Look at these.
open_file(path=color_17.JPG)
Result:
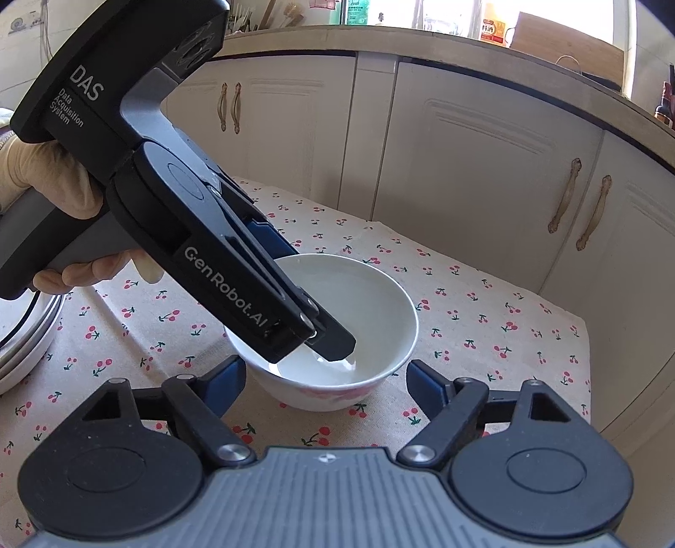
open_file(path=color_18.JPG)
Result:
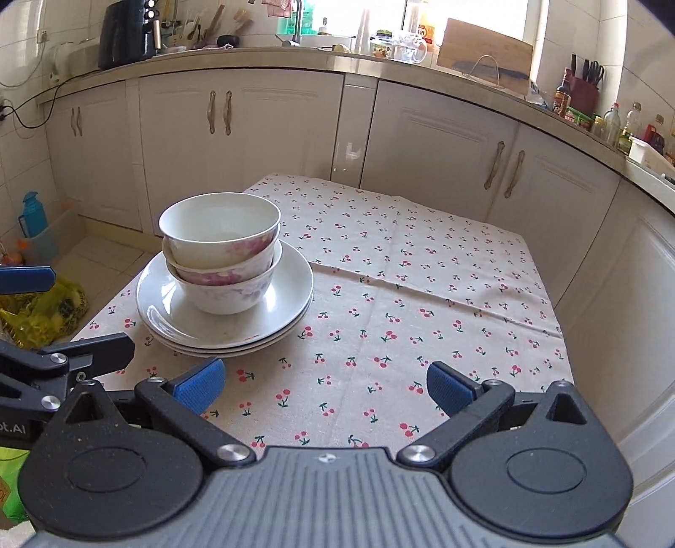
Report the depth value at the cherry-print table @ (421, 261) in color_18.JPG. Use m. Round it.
0.45 meters
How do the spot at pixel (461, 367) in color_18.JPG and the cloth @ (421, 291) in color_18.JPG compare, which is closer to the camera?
the spot at pixel (461, 367) in color_18.JPG
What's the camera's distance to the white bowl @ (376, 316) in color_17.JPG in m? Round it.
0.20 meters
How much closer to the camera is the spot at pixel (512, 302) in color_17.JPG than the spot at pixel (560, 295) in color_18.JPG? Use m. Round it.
0.58 meters
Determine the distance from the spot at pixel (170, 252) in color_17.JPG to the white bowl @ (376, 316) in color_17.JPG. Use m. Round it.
0.14 meters
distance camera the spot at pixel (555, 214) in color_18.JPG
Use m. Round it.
0.71 meters
